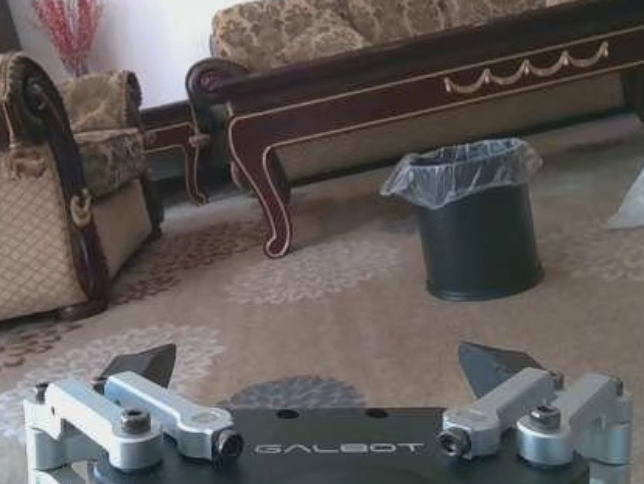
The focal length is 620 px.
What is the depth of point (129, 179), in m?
1.997
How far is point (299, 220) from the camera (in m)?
2.178
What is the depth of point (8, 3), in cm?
358.5
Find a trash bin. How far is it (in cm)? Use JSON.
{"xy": [469, 190], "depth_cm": 108.7}
